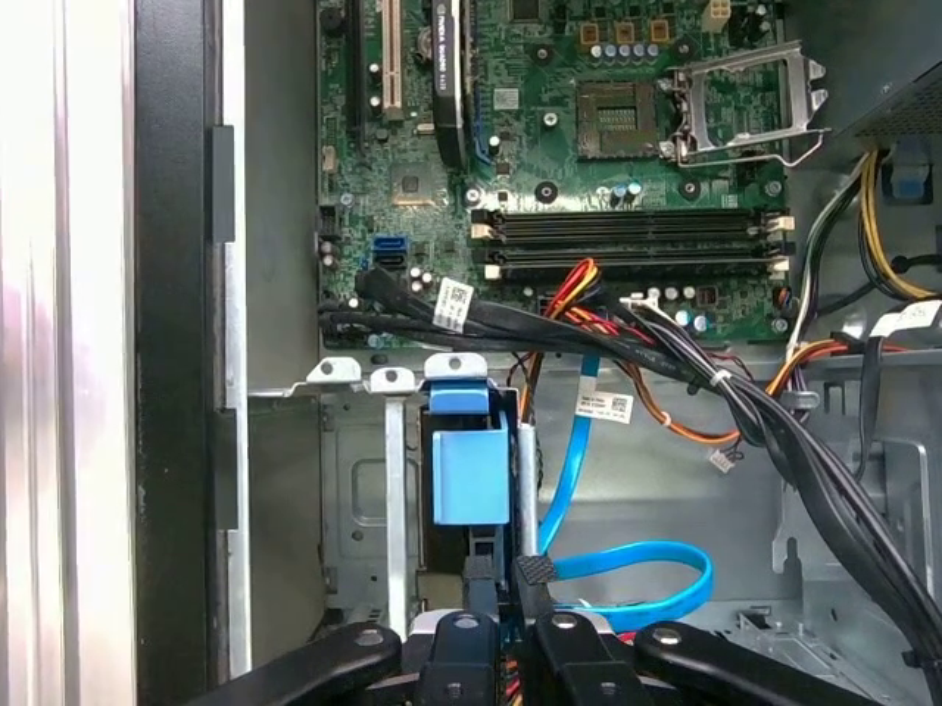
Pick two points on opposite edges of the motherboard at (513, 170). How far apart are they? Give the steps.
Physical size ≈ 24.3 cm
Opposite edges: (320, 170), (783, 170)
Apparent size = 783 − 320 = 463 px
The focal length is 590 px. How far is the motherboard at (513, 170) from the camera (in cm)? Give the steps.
Depth = focal length × physical size / apparent size = 590 × 24.3 / 463 = 31.0 cm
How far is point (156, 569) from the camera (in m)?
0.146
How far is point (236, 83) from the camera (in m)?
0.158
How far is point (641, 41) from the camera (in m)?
0.308
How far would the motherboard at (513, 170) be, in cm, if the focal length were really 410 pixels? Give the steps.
Depth = focal length × physical size / apparent size = 410 × 24.3 / 463 = 21.5 cm
